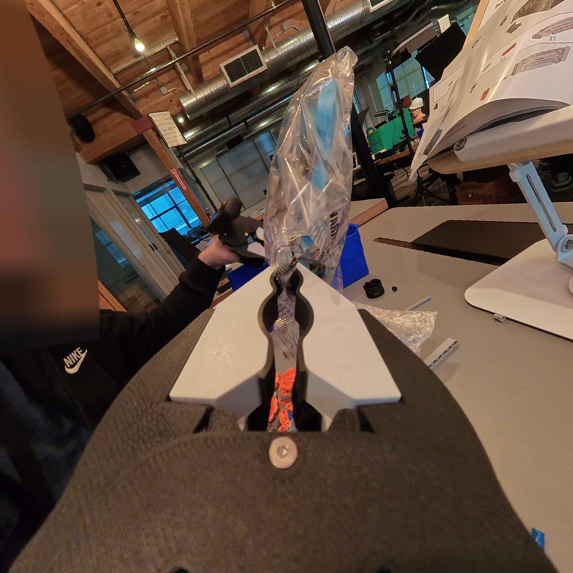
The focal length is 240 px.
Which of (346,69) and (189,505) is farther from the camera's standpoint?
(346,69)

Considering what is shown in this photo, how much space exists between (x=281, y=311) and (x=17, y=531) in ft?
1.129

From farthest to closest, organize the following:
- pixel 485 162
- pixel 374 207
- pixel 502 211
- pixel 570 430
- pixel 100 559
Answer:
pixel 374 207
pixel 502 211
pixel 485 162
pixel 570 430
pixel 100 559

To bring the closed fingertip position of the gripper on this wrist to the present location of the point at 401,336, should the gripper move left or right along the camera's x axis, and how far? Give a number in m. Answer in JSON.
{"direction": "right", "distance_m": 0.128}

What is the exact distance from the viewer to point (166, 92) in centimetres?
420.2

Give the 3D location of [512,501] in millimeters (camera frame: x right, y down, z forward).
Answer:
(143, 135, 152)

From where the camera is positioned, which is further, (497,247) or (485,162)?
(497,247)

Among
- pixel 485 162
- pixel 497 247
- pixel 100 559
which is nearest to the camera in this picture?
pixel 100 559

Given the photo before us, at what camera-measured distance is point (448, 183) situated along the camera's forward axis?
7.135 ft

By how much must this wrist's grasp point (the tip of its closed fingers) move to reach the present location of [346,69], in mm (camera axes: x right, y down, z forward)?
(29, -91, -35)

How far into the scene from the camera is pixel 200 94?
152.91 inches

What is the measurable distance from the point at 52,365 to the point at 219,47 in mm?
5780

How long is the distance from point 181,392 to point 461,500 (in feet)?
0.211

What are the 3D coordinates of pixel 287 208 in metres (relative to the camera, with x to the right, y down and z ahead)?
(0.000, -0.039, 0.122)

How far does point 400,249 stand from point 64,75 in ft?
16.077

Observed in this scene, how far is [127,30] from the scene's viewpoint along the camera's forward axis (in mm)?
3037

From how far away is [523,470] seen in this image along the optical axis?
0.160 meters

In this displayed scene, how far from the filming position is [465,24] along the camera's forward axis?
14.449 feet

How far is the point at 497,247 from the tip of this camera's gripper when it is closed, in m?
0.381

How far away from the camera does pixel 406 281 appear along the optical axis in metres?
0.399

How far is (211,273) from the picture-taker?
1.926 feet

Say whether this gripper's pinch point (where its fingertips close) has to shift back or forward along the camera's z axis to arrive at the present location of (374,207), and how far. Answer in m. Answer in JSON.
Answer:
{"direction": "forward", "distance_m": 0.603}

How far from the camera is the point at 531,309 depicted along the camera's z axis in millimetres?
248

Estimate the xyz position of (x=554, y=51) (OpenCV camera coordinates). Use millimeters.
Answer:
(183, -161, 164)

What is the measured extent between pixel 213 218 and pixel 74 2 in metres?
4.005

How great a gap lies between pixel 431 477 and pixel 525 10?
32.5 cm

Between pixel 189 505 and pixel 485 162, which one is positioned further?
pixel 485 162
